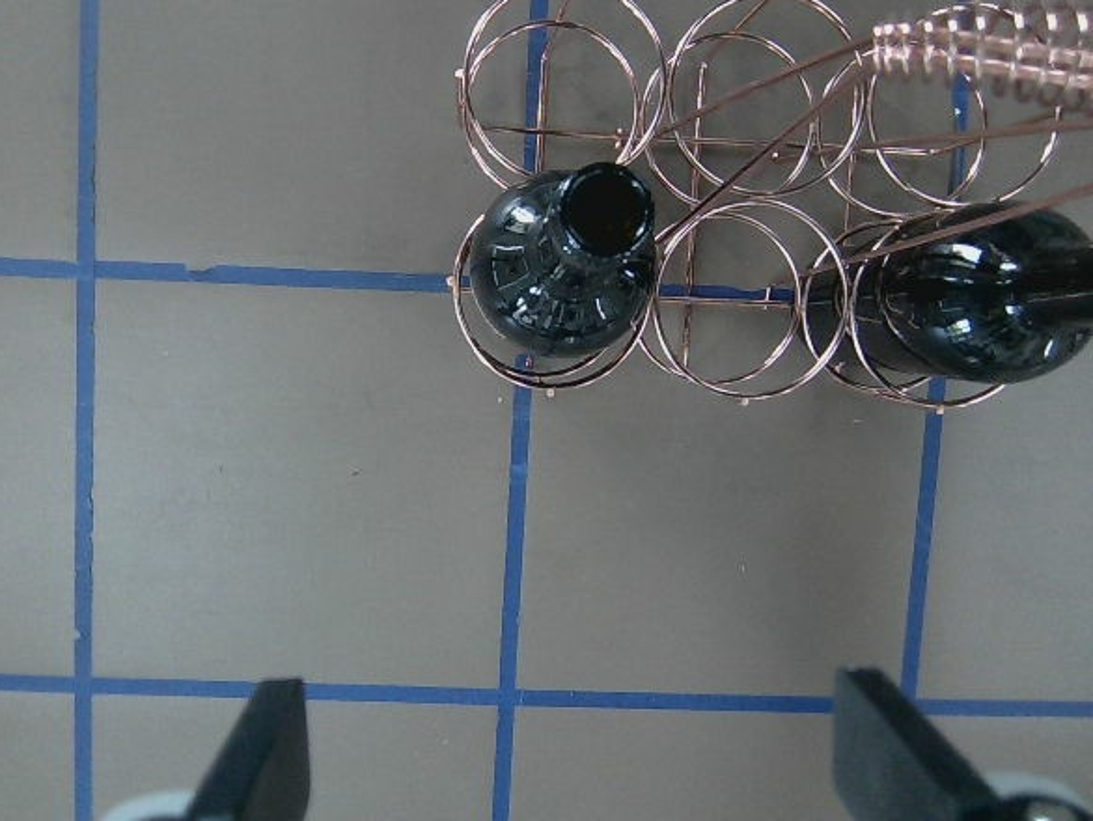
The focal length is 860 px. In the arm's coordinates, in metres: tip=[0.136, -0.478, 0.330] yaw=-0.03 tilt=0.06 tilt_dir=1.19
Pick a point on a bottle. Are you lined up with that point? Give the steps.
Bottle: at (584, 209)
Where the gripper would land: (511, 454)
Error right in the picture ~ 0.014 m
Error up in the picture ~ 0.099 m
Picture right, in the arm's axes = (cos(yaw), sin(yaw)) = (cos(-0.03), sin(-0.03)) = (1.000, -0.030)
Picture up, in the arm's axes = (-sin(yaw), cos(yaw)) = (0.030, 1.000)
Move = error right * picture right + error up * picture up = 0.014 * (1.000, -0.030) + 0.099 * (0.030, 1.000) = (0.017, 0.099) m
New position = tip + move = (0.136, -0.478) + (0.017, 0.099) = (0.153, -0.379) m
Distance to move = sqrt(0.017**2 + 0.099**2) = 0.100 m
Lined up (within 0.02 m)? 0.100 >= 0.02, so no
